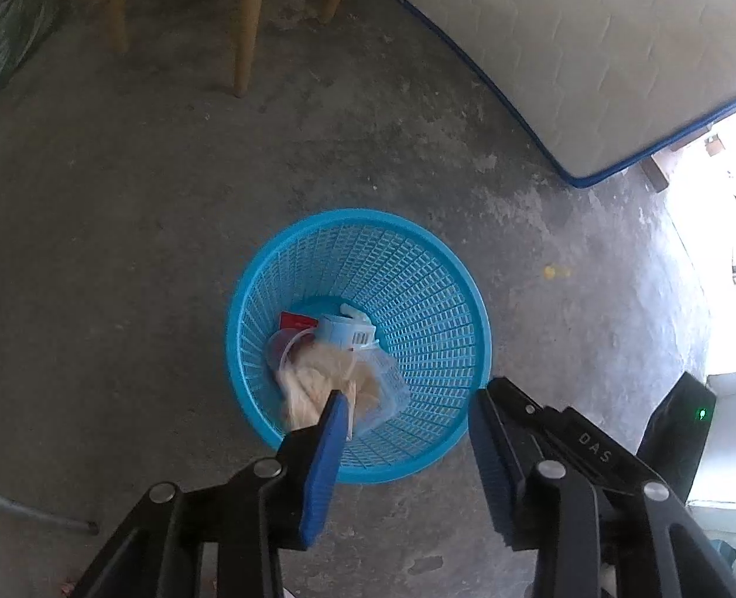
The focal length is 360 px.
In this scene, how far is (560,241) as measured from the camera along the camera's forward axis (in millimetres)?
724

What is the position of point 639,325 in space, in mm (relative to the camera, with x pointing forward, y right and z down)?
(775, 734, 65)

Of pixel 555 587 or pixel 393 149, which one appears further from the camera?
pixel 393 149

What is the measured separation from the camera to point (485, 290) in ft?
2.053

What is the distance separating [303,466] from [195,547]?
0.039m

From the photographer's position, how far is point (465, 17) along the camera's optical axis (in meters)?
0.677

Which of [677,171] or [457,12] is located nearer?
[457,12]

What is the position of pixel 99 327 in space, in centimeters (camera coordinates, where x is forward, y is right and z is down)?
(42.1, -39.8, 3.6)

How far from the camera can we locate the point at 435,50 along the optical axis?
2.472ft

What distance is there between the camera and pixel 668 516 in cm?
4.4

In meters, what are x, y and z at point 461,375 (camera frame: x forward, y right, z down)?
(0.363, 0.098, 0.080)

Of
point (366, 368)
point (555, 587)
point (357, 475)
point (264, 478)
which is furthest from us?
point (366, 368)

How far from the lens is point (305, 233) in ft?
1.044

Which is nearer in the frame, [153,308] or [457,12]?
[153,308]

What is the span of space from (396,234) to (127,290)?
1.304ft

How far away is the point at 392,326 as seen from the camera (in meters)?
0.492

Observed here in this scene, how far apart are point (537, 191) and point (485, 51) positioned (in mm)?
391

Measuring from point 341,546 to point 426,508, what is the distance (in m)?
0.152

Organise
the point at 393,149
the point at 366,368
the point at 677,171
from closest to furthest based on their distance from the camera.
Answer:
the point at 366,368 → the point at 393,149 → the point at 677,171

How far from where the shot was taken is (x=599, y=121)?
2.030 feet

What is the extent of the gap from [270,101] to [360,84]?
195mm

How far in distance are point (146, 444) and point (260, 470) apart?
0.457 metres

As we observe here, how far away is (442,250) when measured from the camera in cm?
35.4
